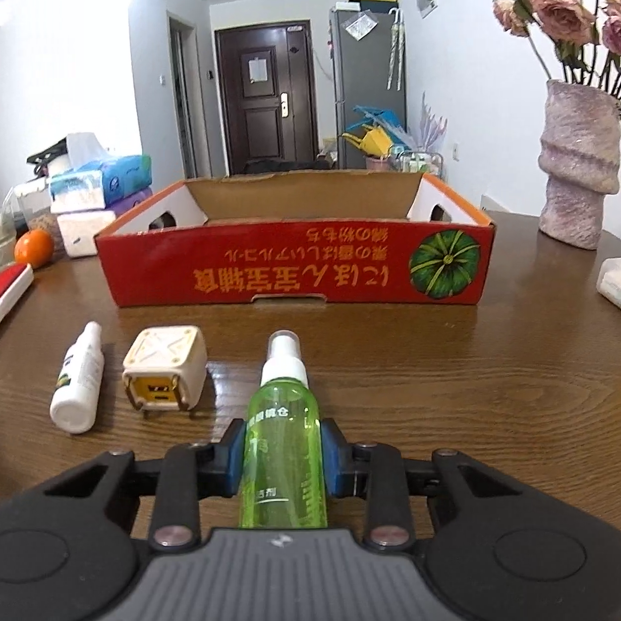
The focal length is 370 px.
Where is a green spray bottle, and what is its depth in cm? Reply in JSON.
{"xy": [283, 493], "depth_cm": 10.7}
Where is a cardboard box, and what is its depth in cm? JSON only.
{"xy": [338, 236], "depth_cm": 26.0}
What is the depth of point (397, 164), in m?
1.87
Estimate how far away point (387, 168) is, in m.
2.18
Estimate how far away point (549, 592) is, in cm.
3.4
